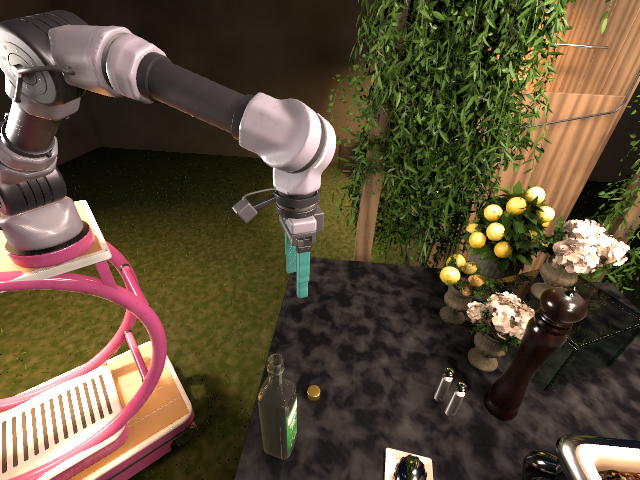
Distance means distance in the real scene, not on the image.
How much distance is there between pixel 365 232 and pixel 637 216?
947 millimetres

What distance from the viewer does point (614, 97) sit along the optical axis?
120.8cm

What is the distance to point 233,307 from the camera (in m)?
2.060

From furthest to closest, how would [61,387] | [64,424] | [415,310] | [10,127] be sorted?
[61,387] > [64,424] > [415,310] > [10,127]

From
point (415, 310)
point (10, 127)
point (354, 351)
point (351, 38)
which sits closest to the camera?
point (10, 127)

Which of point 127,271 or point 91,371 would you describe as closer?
point 127,271

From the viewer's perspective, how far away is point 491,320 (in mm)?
786

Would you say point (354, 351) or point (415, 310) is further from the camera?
point (415, 310)

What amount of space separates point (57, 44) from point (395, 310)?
3.240ft

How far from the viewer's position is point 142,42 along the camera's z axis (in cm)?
41.6

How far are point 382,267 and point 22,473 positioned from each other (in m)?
1.392

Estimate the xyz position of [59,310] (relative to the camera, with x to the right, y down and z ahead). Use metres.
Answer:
(-1.620, 0.438, 1.983)

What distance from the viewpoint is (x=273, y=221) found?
299.7cm

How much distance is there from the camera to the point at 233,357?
1.748 metres

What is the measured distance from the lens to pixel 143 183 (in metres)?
3.596

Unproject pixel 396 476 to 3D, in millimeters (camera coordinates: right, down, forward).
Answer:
(150, 463, 625)

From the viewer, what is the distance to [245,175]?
3.901 metres

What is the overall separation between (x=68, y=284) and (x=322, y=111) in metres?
3.710

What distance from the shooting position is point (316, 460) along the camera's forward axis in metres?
0.670

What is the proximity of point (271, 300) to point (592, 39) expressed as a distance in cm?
212.3

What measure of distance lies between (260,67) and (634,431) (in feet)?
13.891

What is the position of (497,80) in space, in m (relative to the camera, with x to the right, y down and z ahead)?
(0.496, -0.445, 0.890)

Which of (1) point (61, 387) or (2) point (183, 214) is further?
(2) point (183, 214)
